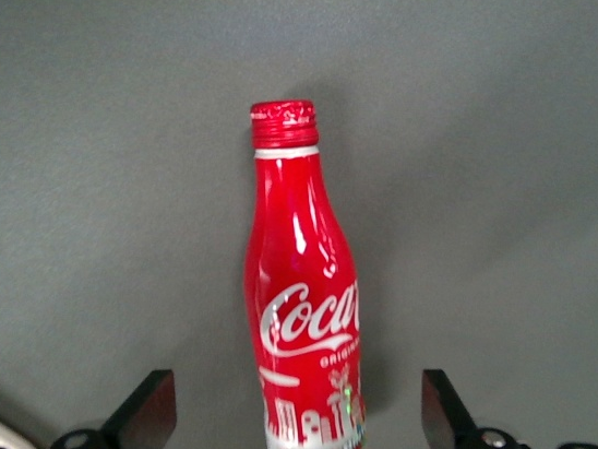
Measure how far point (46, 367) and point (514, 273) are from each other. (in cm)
25.3 cm
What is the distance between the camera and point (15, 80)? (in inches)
7.3 in
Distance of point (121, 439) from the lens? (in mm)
107 mm
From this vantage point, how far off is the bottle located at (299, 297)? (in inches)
6.6 in
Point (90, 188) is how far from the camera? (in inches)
7.8 in
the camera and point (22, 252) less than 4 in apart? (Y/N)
N
